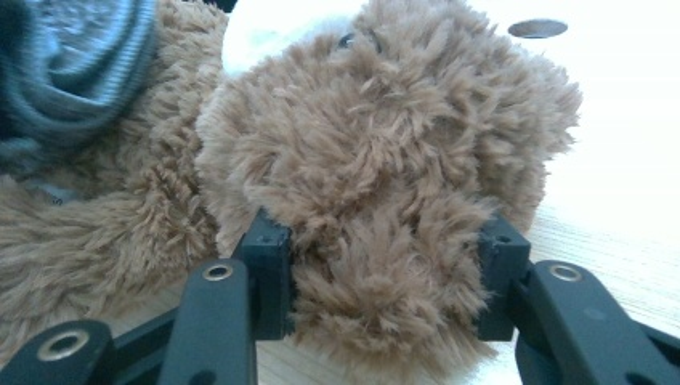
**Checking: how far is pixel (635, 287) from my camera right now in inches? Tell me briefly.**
5.3 inches.

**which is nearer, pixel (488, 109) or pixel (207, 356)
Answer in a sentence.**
It's pixel (207, 356).

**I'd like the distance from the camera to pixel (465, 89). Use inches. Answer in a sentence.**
The depth is 3.3 inches.

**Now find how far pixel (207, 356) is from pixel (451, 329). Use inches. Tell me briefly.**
Around 2.2 inches.

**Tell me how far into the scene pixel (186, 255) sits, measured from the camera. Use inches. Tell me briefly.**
6.5 inches, roughly.

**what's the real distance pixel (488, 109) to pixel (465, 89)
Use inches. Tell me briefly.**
About 0.3 inches.

